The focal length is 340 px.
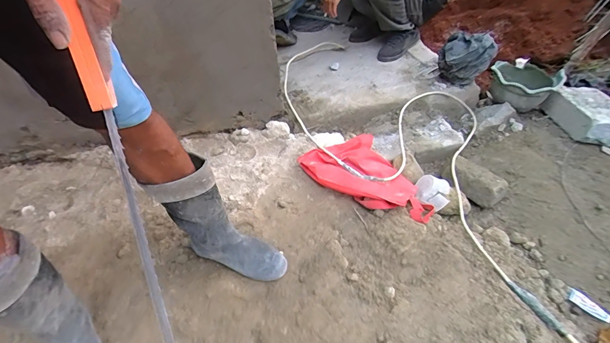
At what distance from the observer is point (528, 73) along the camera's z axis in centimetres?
137.7

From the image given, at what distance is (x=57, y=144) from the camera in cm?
106.8

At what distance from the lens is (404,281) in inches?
33.96

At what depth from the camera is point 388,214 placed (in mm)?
960

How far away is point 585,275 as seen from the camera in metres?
0.883

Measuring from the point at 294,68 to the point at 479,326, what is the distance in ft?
4.470

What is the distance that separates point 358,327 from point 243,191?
1.716 ft

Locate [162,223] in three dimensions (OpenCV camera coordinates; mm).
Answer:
(-399, 145, 951)

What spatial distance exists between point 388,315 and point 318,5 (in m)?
2.028

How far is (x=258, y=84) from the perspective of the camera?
1102 millimetres

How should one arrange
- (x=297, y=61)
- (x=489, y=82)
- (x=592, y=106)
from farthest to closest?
(x=297, y=61), (x=489, y=82), (x=592, y=106)

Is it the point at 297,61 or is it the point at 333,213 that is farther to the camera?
the point at 297,61

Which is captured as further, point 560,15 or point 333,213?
point 560,15

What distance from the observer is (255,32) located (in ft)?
3.238

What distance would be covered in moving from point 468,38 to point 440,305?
1.029 m

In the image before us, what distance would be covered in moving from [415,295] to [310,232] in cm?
31.2

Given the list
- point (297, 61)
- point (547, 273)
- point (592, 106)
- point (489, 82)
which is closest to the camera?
point (547, 273)

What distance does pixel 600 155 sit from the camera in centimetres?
112.4

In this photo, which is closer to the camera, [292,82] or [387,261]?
[387,261]

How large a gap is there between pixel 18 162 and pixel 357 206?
1066 mm

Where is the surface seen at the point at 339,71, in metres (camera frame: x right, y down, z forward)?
(0.160, -0.462, 1.575)

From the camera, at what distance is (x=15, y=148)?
102.9cm

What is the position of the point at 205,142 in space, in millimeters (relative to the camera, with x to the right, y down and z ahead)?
(-345, -99, 1182)
